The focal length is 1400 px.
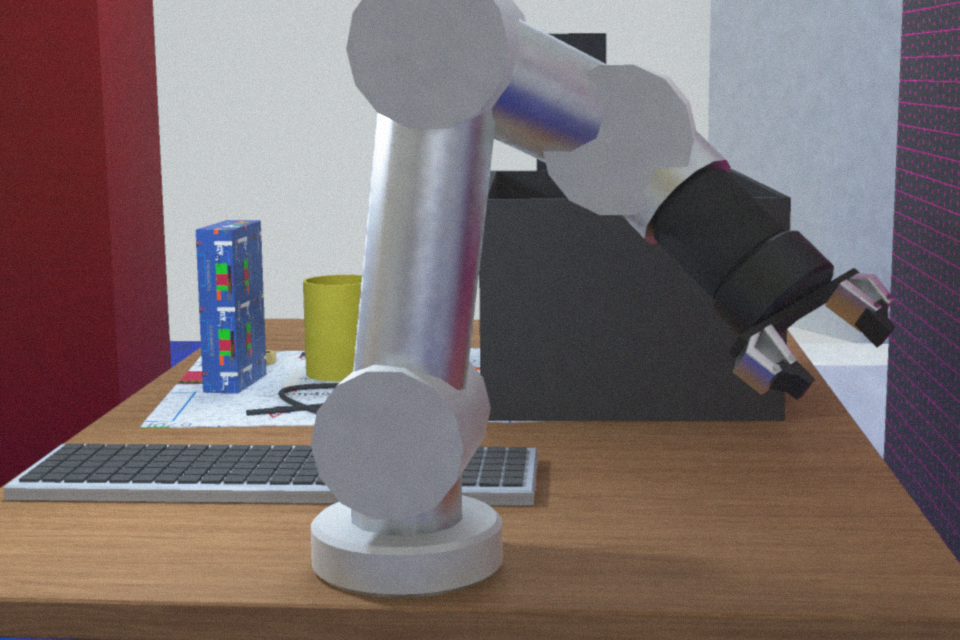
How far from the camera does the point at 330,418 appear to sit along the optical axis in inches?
36.22

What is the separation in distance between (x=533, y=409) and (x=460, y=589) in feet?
1.508

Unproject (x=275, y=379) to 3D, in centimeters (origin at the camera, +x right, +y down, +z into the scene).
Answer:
(-23.2, 6.8, 158.5)

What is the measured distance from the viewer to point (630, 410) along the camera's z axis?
138.0cm

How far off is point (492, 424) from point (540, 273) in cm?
15.7

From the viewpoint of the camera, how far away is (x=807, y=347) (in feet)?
12.773

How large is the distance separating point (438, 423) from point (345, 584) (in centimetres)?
12.9

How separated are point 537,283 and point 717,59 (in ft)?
18.718

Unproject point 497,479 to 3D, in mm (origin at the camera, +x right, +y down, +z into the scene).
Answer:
(14, 130, 1133)

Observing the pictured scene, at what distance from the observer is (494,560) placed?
95.9cm

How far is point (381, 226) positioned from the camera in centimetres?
91.5

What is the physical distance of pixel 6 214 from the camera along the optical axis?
314.9 cm

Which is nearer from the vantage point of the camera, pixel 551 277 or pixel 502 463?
pixel 502 463

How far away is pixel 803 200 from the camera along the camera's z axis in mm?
6302

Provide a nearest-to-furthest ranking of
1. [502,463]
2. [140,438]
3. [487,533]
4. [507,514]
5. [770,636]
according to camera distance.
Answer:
[770,636]
[487,533]
[507,514]
[502,463]
[140,438]

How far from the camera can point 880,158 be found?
581.5cm

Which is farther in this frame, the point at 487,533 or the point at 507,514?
the point at 507,514

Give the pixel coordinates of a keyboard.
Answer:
[235, 475]

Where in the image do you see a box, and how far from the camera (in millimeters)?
(231, 305), 1499 millimeters
